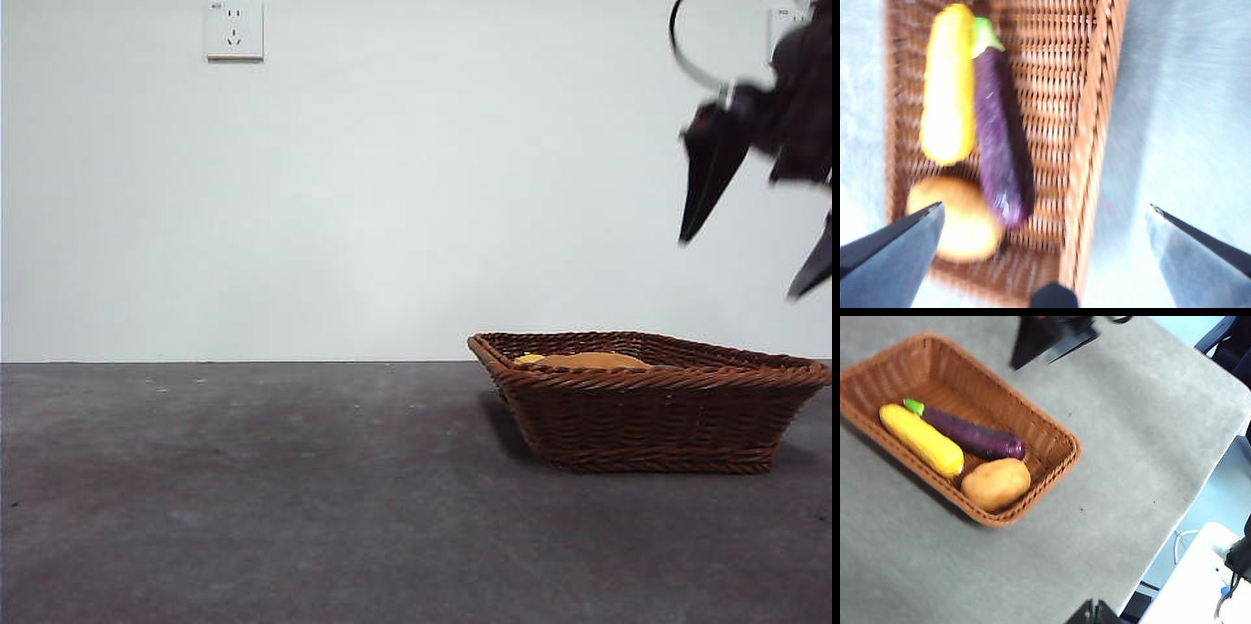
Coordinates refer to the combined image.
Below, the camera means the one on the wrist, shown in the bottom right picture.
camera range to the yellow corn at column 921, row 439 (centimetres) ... 53.4
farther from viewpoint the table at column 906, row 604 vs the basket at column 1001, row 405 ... basket
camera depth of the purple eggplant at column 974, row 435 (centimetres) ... 57.6
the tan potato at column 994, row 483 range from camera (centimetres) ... 53.3
